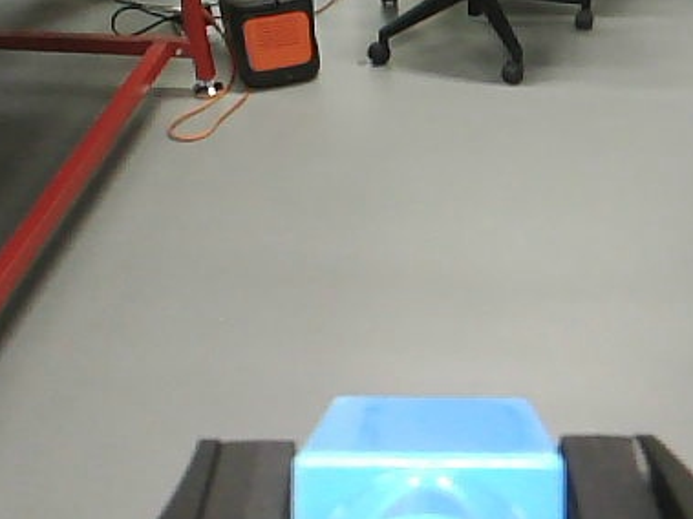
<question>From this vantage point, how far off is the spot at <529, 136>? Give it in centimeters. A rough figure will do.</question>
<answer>around 212 cm</answer>
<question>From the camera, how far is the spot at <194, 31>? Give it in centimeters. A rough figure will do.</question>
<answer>around 225 cm</answer>
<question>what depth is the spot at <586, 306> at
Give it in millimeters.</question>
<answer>around 1671 mm</answer>
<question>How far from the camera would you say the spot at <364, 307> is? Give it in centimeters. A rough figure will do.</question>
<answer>around 171 cm</answer>
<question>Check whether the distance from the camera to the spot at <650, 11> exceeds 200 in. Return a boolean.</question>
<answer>false</answer>
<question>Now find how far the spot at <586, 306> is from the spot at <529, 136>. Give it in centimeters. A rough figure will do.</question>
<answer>around 59 cm</answer>
